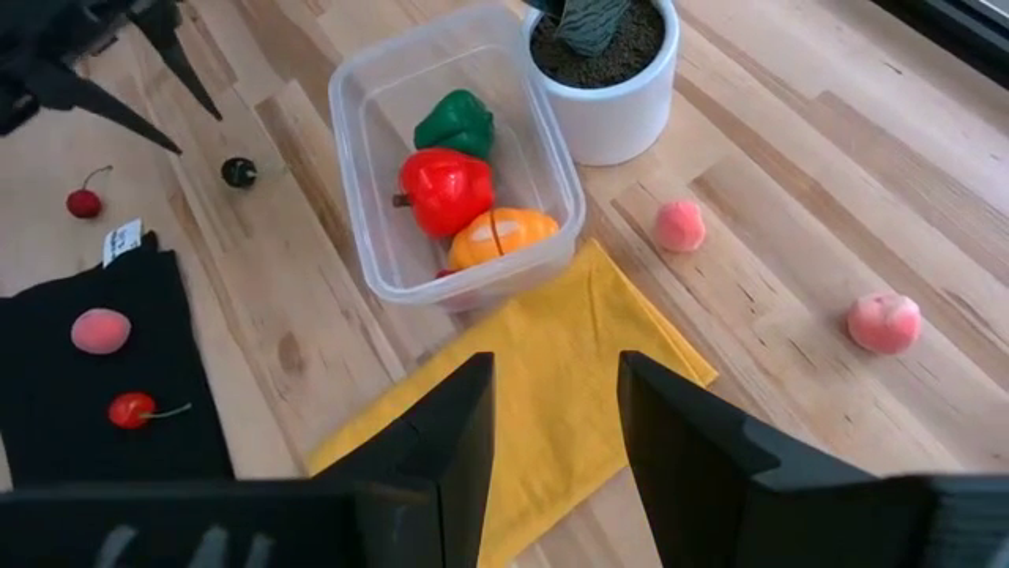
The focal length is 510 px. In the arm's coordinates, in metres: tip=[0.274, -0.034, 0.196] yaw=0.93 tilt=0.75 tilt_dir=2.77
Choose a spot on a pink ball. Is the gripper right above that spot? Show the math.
Pink ball: at (100, 332)
Where the gripper would land: (619, 438)
Offset right in the image: about -0.363 m
Offset up in the image: about 0.076 m
Image right, in the arm's axes = (cos(yaw), sin(yaw)) = (cos(0.93), sin(0.93)) = (0.598, 0.802)
Image up, in the arm's axes = (-sin(yaw), cos(yaw)) = (-0.802, 0.598)
Move = offset right * image right + offset up * image up = -0.363 * (0.598, 0.802) + 0.076 * (-0.802, 0.598) = (-0.278, -0.246) m
Target = tip + move = (0.274, -0.034) + (-0.278, -0.246) = (-0.004, -0.280) m
Distance to move = sqrt((-0.278)^2 + (-0.246)^2) = 0.371 m
Lined up (within 0.02 m)? 0.371 >= 0.02, so no
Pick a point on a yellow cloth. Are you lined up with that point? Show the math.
Yellow cloth: at (558, 333)
Where the gripper would land: (619, 438)
Offset right in the image: about -0.031 m
Offset up in the image: about 0.062 m
Image right, in the arm's axes = (cos(yaw), sin(yaw)) = (cos(0.93), sin(0.93)) = (0.598, 0.802)
Image up, in the arm's axes = (-sin(yaw), cos(yaw)) = (-0.802, 0.598)
Move = offset right * image right + offset up * image up = -0.031 * (0.598, 0.802) + 0.062 * (-0.802, 0.598) = (-0.068, 0.012) m
Target = tip + move = (0.274, -0.034) + (-0.068, 0.012) = (0.206, -0.022) m
Distance to move = sqrt((-0.068)^2 + 0.012^2) = 0.069 m
Lined up (within 0.02 m)? 0.069 >= 0.02, so no
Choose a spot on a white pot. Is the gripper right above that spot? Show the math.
White pot: at (615, 117)
Where the gripper would land: (619, 438)
Offset right in the image: about 0.014 m
Offset up in the image: about 0.180 m
Image right, in the arm's axes = (cos(yaw), sin(yaw)) = (cos(0.93), sin(0.93)) = (0.598, 0.802)
Image up, in the arm's axes = (-sin(yaw), cos(yaw)) = (-0.802, 0.598)
Move = offset right * image right + offset up * image up = 0.014 * (0.598, 0.802) + 0.180 * (-0.802, 0.598) = (-0.136, 0.119) m
Target = tip + move = (0.274, -0.034) + (-0.136, 0.119) = (0.138, 0.085) m
Distance to move = sqrt((-0.136)^2 + 0.119^2) = 0.181 m
Lined up (within 0.02 m)? 0.181 >= 0.02, so no
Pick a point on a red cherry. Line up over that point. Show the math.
Red cherry: at (131, 409)
Where the gripper would land: (619, 438)
Offset right in the image: about -0.324 m
Offset up in the image: about 0.021 m
Image right, in the arm's axes = (cos(yaw), sin(yaw)) = (cos(0.93), sin(0.93)) = (0.598, 0.802)
Image up, in the arm's axes = (-sin(yaw), cos(yaw)) = (-0.802, 0.598)
Move = offset right * image right + offset up * image up = -0.324 * (0.598, 0.802) + 0.021 * (-0.802, 0.598) = (-0.211, -0.247) m
Target = tip + move = (0.274, -0.034) + (-0.211, -0.247) = (0.063, -0.281) m
Distance to move = sqrt((-0.211)^2 + (-0.247)^2) = 0.325 m
Lined up before the move (within 0.02 m)? 0.325 >= 0.02, so no
